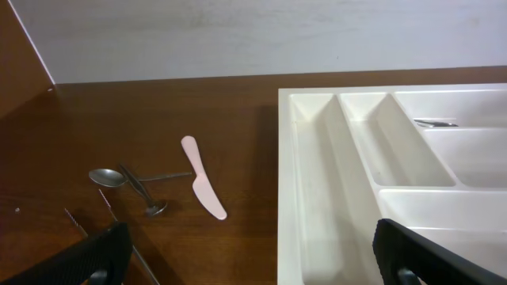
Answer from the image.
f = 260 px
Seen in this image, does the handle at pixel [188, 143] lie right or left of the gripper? Left.
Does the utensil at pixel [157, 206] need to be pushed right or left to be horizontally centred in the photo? Right.
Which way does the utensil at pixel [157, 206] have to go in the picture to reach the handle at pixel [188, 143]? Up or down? Up.
